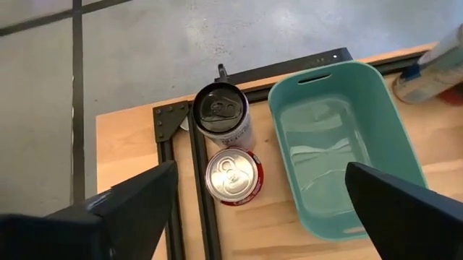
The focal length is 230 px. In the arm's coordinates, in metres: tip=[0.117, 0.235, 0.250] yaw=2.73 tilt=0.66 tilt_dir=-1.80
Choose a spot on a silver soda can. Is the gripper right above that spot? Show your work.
Silver soda can: pixel (432, 75)
Going straight down, the gripper lands at: (264, 194)
Gap right in the image ≈ 0.206 m
Gap up in the image ≈ 0.133 m
Image right, in the arm's axes = (cos(yaw), sin(yaw)) = (cos(2.73), sin(2.73)) = (-0.916, 0.400)
Image up, in the arm's axes = (-sin(yaw), cos(yaw)) = (-0.400, -0.916)
Move = gap right · image right + gap up · image up = 0.206 · (-0.916, 0.400) + 0.133 · (-0.400, -0.916) = (-0.242, -0.039) m
Target = tip + move = (0.117, 0.235) + (-0.242, -0.039) = (-0.125, 0.196) m
Length of the move = √((-0.242)² + (-0.039)²) = 0.245 m
Lined up (within 0.02 m)? 0.245 ≥ 0.02, so no
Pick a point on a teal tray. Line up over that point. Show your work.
Teal tray: pixel (340, 127)
Going straight down, the gripper lands at: (264, 194)
Gap right in the image ≈ 0.119 m
Gap up in the image ≈ 0.098 m
Image right, in the arm's axes = (cos(yaw), sin(yaw)) = (cos(2.73), sin(2.73)) = (-0.916, 0.400)
Image up, in the arm's axes = (-sin(yaw), cos(yaw)) = (-0.400, -0.916)
Move = gap right · image right + gap up · image up = 0.119 · (-0.916, 0.400) + 0.098 · (-0.400, -0.916) = (-0.148, -0.042) m
Target = tip + move = (0.117, 0.235) + (-0.148, -0.042) = (-0.031, 0.193) m
Length of the move = √((-0.148)² + (-0.042)²) = 0.154 m
Already lined up (within 0.02 m)? 0.154 ≥ 0.02, so no
